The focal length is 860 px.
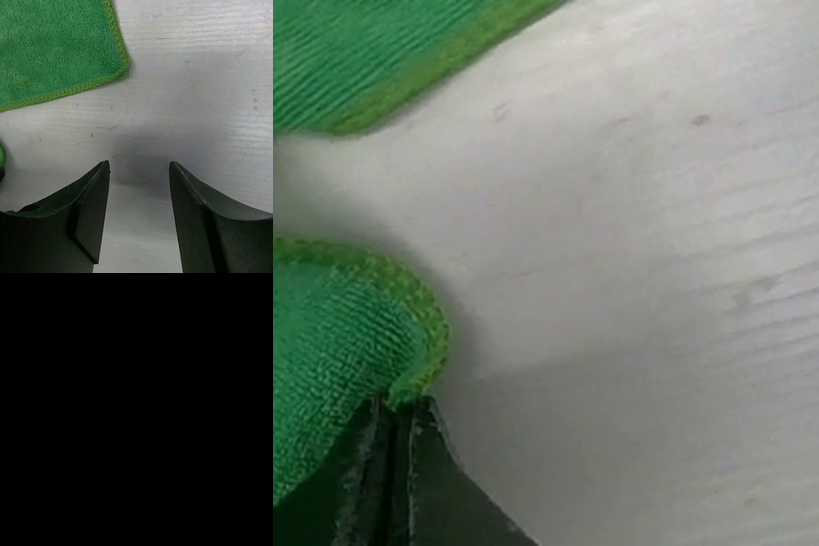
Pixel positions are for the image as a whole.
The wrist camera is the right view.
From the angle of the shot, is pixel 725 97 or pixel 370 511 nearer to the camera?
pixel 370 511

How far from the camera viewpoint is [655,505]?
0.154 meters

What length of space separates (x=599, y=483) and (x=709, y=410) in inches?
0.90

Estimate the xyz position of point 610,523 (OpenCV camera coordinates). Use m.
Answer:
(0.011, 0.044, 0.154)

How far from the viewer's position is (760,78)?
0.463 feet

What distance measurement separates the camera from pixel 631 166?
0.143m

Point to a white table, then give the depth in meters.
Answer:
(789, 177), 0.144 meters

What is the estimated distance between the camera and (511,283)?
146 millimetres

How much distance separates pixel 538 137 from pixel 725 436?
0.060 m

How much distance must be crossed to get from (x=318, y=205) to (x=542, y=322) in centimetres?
4.3

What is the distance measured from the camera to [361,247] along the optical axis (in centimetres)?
14.4

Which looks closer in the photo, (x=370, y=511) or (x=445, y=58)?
(x=370, y=511)

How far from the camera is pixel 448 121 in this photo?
141 millimetres

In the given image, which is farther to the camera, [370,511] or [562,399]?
[562,399]

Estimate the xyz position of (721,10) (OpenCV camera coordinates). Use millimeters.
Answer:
(27, -42, 139)

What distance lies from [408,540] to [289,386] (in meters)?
0.059

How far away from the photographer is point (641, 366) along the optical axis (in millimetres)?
149

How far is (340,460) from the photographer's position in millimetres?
110
